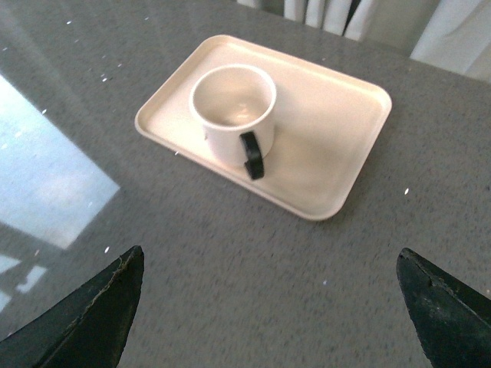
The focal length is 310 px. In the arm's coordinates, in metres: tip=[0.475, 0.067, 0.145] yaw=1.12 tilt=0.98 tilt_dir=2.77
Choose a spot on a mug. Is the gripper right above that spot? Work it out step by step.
Mug: pixel (232, 100)
Spot straight below the gripper: (277, 308)
Error right in the image ≈ -0.045 m
Error up in the image ≈ 0.225 m
Image right, in the arm's axes = (cos(yaw), sin(yaw)) = (cos(1.12), sin(1.12)) = (0.436, 0.900)
Image up, in the arm's axes = (-sin(yaw), cos(yaw)) = (-0.900, 0.436)
Move = error right × image right + error up × image up = -0.045 × (0.436, 0.900) + 0.225 × (-0.900, 0.436) = (-0.222, 0.058) m
Goal = tip + move = (0.475, 0.067) + (-0.222, 0.058) = (0.253, 0.125) m
Distance to move = √((-0.222)² + 0.058²) = 0.229 m
Lined up (within 0.02 m)? 0.229 ≥ 0.02, so no
